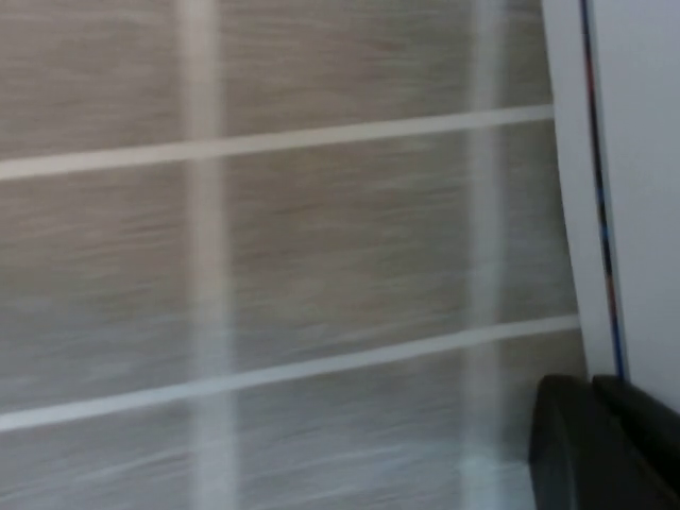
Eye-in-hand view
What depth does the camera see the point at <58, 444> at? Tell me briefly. The distance between the lens and the point at <58, 444> is 118mm.
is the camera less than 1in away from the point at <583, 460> nope
